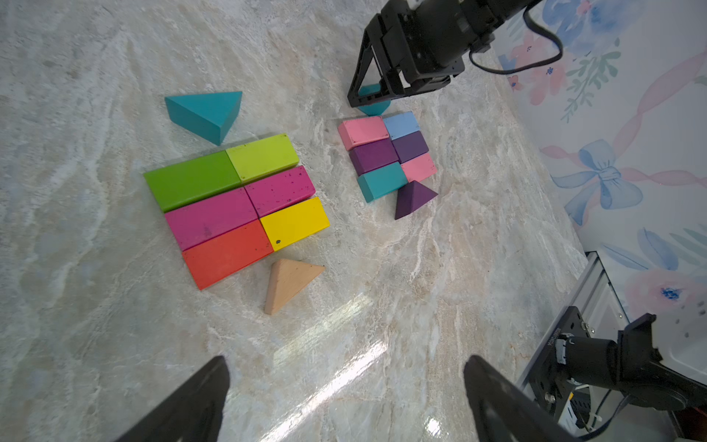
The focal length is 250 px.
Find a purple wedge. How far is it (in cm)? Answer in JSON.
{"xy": [413, 196], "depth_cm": 28.9}
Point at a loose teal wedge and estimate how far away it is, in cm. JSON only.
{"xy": [206, 112], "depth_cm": 19.6}
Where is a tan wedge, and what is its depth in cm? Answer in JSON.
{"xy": [288, 281], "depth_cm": 19.8}
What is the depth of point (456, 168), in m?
0.387
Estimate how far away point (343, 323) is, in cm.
24.2
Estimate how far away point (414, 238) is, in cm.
31.3
